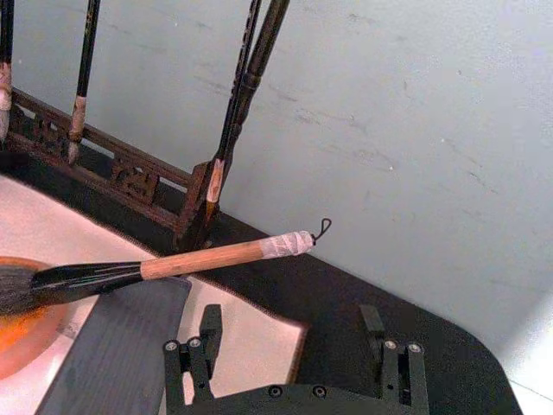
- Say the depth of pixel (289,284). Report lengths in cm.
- Estimated at 39.7 cm.
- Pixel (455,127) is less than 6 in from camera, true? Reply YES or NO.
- NO
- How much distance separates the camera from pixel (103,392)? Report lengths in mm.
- It's about 193 mm away.
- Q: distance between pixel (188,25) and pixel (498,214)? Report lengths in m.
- That's roughly 0.438 m.
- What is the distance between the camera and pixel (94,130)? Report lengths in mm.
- Its depth is about 315 mm.
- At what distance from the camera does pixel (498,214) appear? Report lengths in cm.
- It's roughly 39.8 cm from the lens.
